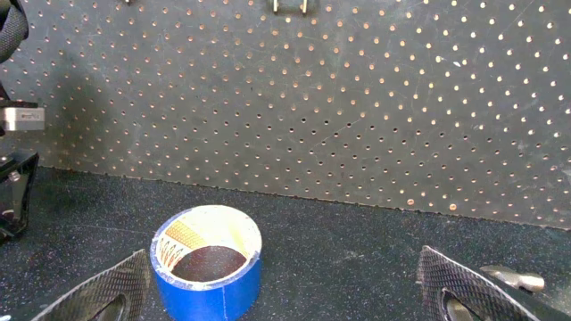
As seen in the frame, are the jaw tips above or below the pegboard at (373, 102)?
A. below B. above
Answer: A
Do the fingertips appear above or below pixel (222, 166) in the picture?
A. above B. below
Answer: B
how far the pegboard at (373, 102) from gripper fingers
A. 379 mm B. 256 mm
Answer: B
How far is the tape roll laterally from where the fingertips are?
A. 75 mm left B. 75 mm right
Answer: A
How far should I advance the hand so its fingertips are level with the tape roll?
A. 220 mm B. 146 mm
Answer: B
